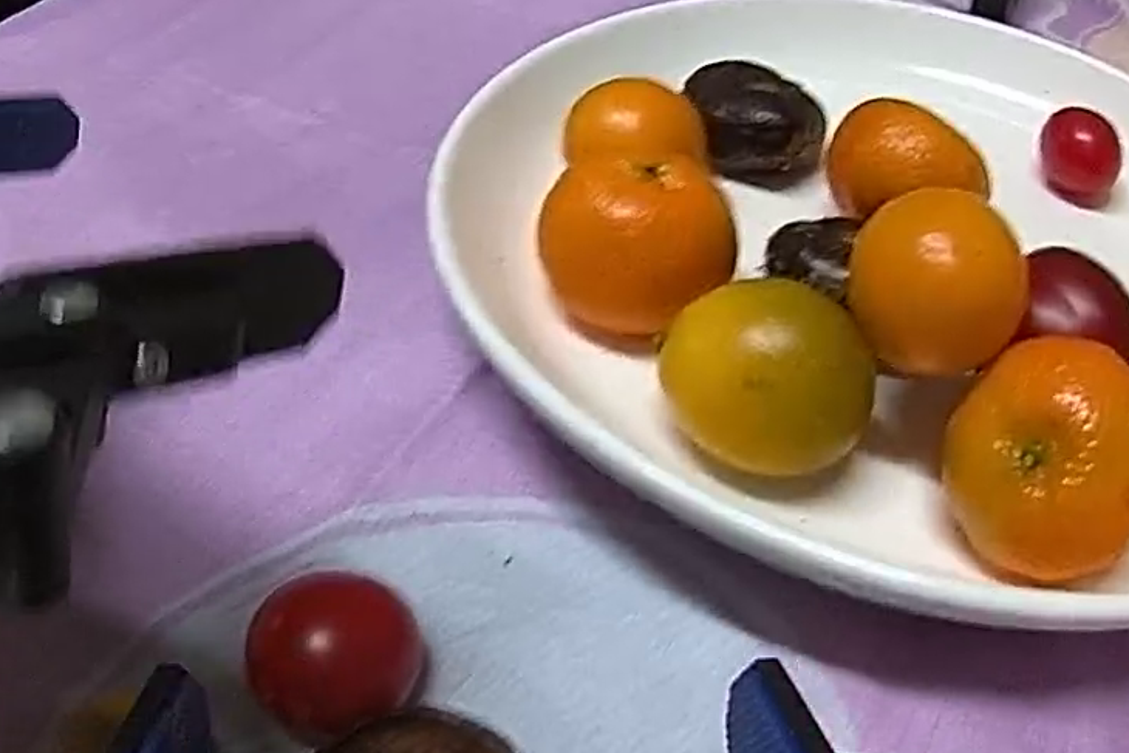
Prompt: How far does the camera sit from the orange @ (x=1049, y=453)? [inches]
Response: 5.5

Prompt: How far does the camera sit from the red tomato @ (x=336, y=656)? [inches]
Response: 5.9

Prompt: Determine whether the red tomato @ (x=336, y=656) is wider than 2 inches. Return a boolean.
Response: false

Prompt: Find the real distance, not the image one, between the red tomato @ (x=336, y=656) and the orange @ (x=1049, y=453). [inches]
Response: 4.9

